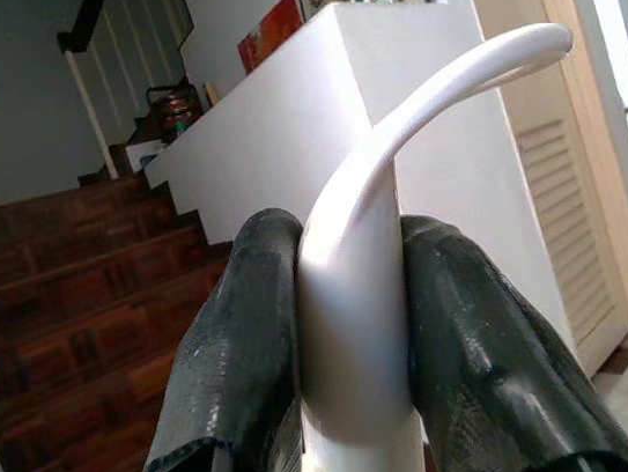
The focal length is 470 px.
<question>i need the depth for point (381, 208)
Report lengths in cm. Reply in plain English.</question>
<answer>The camera is separated from point (381, 208) by 7.4 cm.</answer>
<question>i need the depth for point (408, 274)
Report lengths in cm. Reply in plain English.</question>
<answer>The camera is separated from point (408, 274) by 7.5 cm.</answer>
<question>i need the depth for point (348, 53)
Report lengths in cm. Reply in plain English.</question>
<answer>The camera is separated from point (348, 53) by 98.9 cm.</answer>
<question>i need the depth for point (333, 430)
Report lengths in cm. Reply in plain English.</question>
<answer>The camera is separated from point (333, 430) by 7.9 cm.</answer>
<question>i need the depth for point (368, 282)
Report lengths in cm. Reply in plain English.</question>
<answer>The camera is separated from point (368, 282) by 7.2 cm.</answer>
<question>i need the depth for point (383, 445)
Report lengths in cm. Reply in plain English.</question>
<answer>The camera is separated from point (383, 445) by 7.9 cm.</answer>
